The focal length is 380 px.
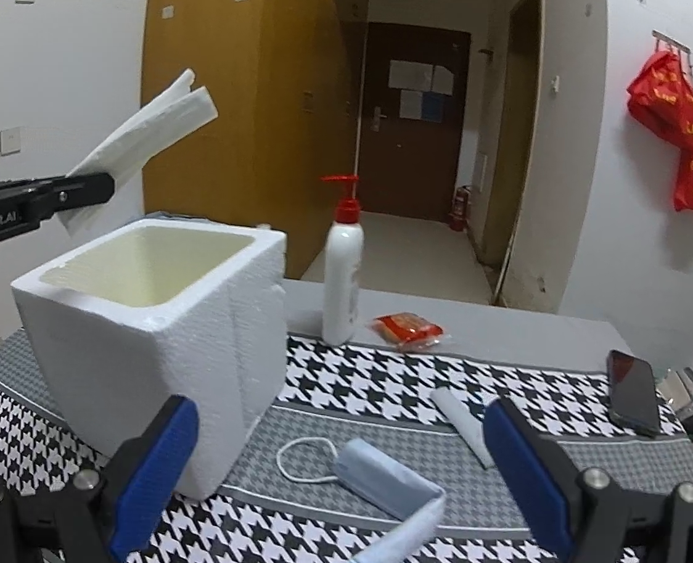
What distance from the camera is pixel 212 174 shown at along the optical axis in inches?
58.56

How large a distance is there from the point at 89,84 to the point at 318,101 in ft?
4.649

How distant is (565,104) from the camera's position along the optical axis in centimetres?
133.8

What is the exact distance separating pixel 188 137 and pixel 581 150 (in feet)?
5.263

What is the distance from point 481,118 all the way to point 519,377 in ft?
11.490

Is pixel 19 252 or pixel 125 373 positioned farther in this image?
pixel 19 252

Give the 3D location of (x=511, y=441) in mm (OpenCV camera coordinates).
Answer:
(45, 43, 88)

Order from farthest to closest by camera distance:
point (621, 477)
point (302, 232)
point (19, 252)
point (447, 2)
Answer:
point (447, 2), point (302, 232), point (19, 252), point (621, 477)

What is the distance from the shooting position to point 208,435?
231 mm

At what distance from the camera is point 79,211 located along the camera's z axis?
0.178 meters

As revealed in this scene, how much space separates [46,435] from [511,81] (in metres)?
2.983

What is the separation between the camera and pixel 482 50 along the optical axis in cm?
285.8

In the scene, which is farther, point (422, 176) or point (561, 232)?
point (422, 176)

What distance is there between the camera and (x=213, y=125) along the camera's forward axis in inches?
55.07

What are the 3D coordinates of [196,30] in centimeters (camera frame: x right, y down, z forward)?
(-61.3, -105.2, 122.9)

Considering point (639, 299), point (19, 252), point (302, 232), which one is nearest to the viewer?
point (19, 252)

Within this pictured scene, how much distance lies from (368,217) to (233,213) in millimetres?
2456

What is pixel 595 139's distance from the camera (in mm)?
1074

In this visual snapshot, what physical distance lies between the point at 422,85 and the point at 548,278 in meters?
2.754

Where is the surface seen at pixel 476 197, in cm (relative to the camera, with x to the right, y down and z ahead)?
(121.3, -79.5, 333.7)

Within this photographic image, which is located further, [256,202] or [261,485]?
[256,202]

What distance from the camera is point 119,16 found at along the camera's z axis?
41.89 inches

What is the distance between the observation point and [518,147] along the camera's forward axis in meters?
2.436
